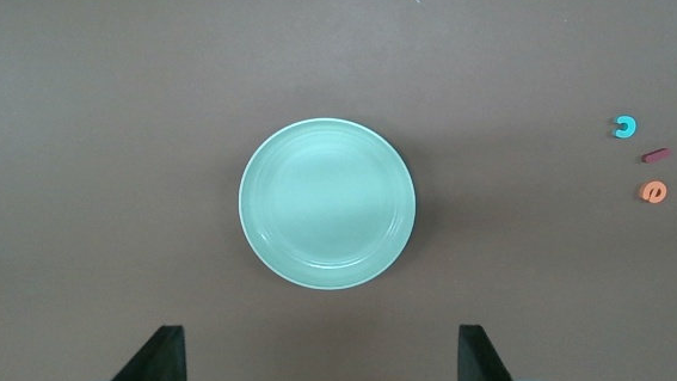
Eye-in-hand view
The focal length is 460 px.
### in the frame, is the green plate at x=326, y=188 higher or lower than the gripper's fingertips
higher

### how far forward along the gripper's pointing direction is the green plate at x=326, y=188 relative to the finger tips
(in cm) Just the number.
37.0

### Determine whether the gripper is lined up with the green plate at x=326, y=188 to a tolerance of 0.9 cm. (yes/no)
no

